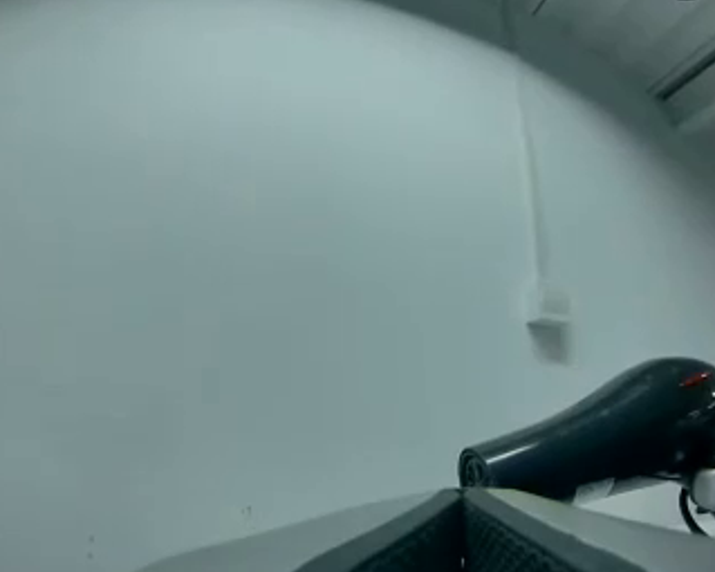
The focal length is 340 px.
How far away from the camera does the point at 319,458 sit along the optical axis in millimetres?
474

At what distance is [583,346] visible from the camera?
611 mm

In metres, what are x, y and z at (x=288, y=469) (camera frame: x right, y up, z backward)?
(-0.112, -0.259, -0.463)

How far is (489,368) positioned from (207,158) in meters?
0.628

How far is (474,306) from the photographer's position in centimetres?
59.6

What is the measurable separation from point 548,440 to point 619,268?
82.3 cm

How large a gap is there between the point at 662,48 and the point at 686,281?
1125mm

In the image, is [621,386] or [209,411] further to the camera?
[209,411]

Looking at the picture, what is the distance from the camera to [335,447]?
1.583ft

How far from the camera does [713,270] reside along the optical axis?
2.763ft

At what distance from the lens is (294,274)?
562 mm

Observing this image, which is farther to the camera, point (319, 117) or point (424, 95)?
point (424, 95)

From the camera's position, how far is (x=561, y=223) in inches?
27.99

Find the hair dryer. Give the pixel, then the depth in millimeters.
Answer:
[617,425], 139 millimeters

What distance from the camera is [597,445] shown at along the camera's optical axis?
13.6 cm

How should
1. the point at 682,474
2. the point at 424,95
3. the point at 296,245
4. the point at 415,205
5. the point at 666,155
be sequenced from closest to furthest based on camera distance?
the point at 682,474 < the point at 296,245 < the point at 415,205 < the point at 424,95 < the point at 666,155

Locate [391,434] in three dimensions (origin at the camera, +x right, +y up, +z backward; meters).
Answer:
(0.044, -0.230, -0.500)

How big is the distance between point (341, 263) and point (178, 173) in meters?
0.327
